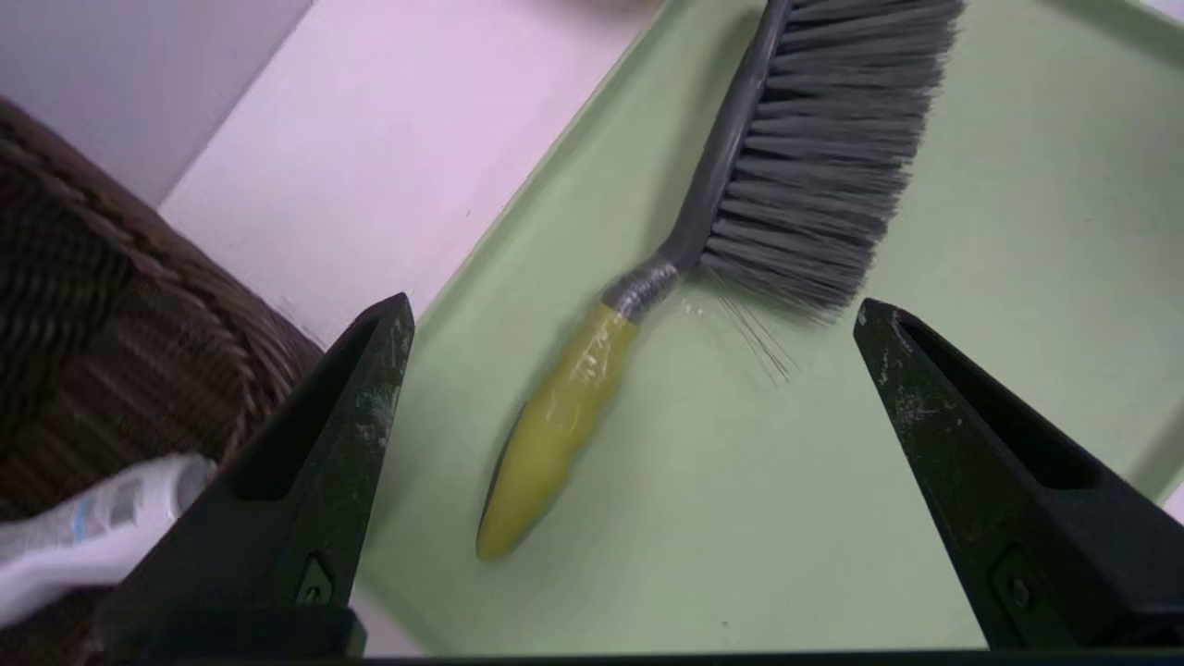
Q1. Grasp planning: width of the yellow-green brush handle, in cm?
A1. Approx. 2.7 centimeters.

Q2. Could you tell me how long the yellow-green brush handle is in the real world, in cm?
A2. Approx. 11.3 centimeters.

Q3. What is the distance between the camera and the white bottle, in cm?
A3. Approx. 23.4 centimeters.

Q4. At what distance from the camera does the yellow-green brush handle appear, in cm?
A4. Approx. 23.3 centimeters.

